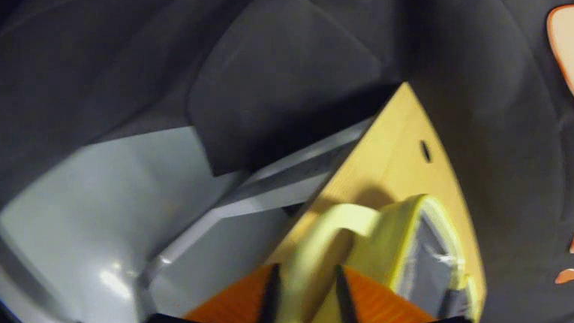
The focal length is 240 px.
Q1. Range to the spot at (x=515, y=198)?
A1. approximately 13.1 in

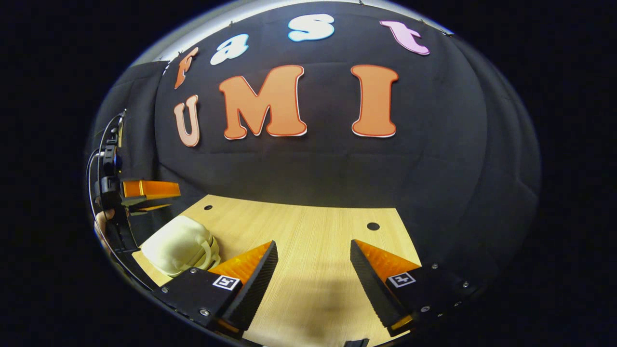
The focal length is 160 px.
Q2. Range to the spot at (x=259, y=94)?
A2. approximately 18.0 in

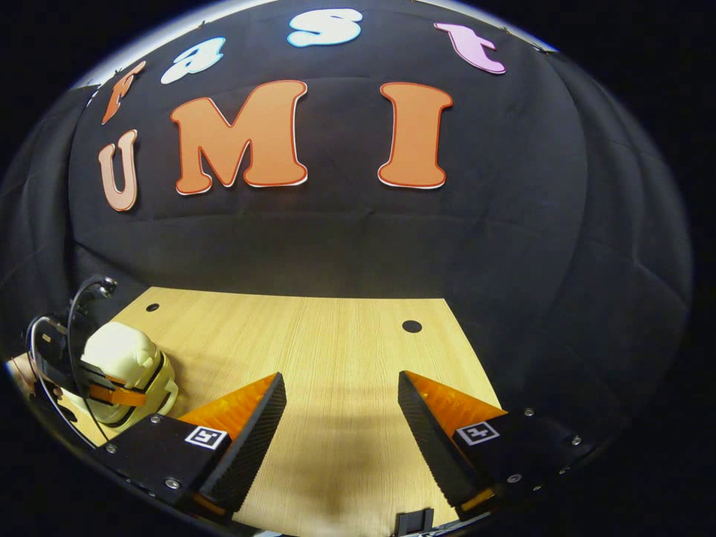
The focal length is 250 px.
Q3. Range to the spot at (x=498, y=153)?
A3. approximately 17.3 in

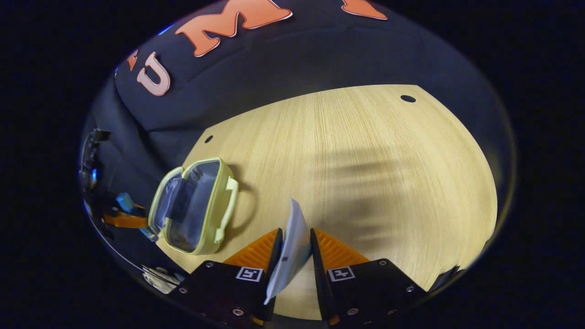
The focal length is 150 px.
Q4. Range to the spot at (x=260, y=231)?
A4. approximately 10.8 in

